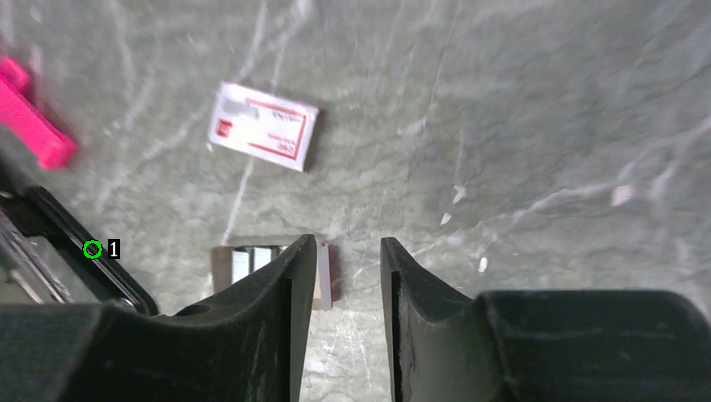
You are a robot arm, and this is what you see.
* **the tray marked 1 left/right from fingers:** 20 cm to the left
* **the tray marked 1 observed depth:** 27 cm
